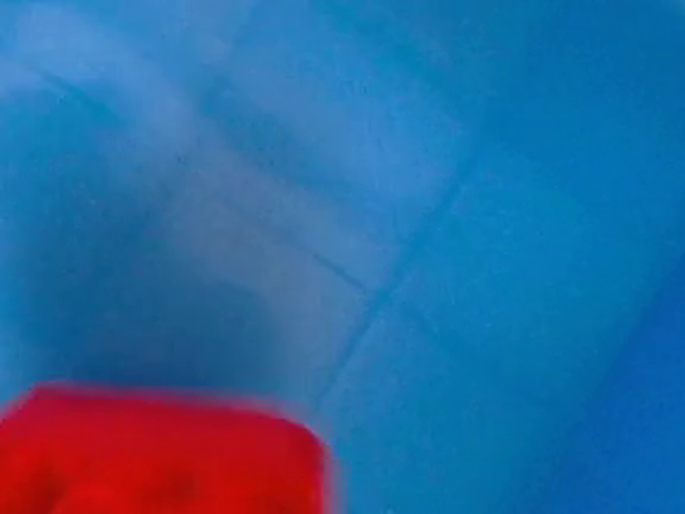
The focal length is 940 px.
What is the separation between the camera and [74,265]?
0.138 meters

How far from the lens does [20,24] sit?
0.132 metres

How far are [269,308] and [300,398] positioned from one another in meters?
0.016

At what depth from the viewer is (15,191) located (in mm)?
134

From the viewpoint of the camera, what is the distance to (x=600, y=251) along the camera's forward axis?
0.543 feet

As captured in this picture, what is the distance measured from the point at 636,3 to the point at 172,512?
0.359 ft

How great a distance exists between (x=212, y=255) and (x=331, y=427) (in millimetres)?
35

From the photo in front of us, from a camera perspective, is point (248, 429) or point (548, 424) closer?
point (248, 429)

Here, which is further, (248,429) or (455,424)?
(455,424)

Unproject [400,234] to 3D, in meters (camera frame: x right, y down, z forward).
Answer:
(0.009, -0.003, 0.154)

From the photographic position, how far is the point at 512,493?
16.6 centimetres

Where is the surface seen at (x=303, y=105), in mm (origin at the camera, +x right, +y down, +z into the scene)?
(-6, -23, 147)

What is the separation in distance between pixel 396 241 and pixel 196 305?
0.034 meters

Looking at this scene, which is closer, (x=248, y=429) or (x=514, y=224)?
(x=248, y=429)

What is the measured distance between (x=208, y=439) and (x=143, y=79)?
54 mm

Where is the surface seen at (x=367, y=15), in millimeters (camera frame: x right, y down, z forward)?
(3, -37, 148)

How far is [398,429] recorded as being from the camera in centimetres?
15.7

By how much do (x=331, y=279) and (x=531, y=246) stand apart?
0.034 m

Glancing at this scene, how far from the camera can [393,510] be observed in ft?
0.522

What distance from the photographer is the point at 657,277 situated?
169mm

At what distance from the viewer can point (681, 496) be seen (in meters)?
0.143
